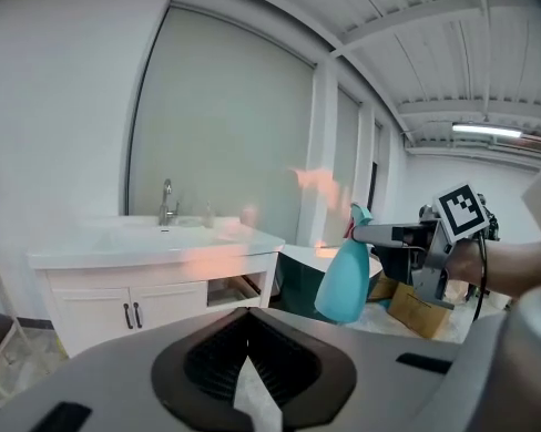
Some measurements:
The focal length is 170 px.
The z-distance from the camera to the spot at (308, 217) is 172.2 cm.
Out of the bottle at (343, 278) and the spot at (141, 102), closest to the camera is the bottle at (343, 278).
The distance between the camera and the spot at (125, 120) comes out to 65.5 cm.
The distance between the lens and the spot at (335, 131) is 168.8 cm.
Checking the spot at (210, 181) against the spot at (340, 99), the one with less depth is the spot at (210, 181).
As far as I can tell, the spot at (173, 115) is 93.2 cm from the camera.
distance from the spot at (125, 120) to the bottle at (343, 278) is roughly 118.4 cm
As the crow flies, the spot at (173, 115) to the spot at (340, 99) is 209.7 cm.
